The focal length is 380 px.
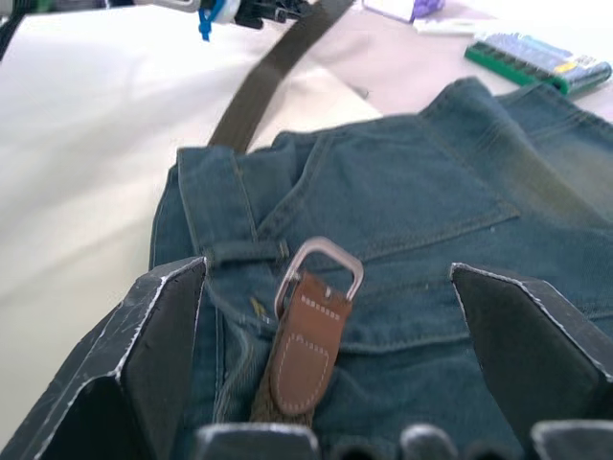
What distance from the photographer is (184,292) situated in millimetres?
85

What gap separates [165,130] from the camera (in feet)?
1.127

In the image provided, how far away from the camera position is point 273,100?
389 mm

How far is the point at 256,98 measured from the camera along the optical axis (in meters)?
0.376

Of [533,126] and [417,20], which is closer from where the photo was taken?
[533,126]

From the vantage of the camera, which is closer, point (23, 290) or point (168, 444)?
point (168, 444)

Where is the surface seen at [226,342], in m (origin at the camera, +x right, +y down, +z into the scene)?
(-0.041, 0.059, 0.191)

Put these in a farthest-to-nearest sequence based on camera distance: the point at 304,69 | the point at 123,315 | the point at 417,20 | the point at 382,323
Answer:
the point at 417,20 > the point at 304,69 > the point at 382,323 > the point at 123,315

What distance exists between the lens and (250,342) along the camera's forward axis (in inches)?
6.04

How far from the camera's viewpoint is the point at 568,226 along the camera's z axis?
10.90 inches

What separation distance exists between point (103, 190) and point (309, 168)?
0.524ft

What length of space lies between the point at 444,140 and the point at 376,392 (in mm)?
251

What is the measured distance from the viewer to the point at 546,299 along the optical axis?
0.072 meters

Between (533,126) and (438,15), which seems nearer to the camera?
(533,126)

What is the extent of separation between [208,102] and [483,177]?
270mm

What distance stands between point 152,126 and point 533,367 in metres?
0.354

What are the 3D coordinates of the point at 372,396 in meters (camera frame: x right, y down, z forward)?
(0.032, 0.082, 0.182)

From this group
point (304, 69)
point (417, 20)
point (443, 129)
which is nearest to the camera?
point (443, 129)

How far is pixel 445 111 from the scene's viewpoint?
371mm

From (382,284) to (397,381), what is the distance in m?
0.064

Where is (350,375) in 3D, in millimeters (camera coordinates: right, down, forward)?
(22, 74, 188)

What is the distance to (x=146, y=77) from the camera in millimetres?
407

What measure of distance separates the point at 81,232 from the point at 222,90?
21.3 cm
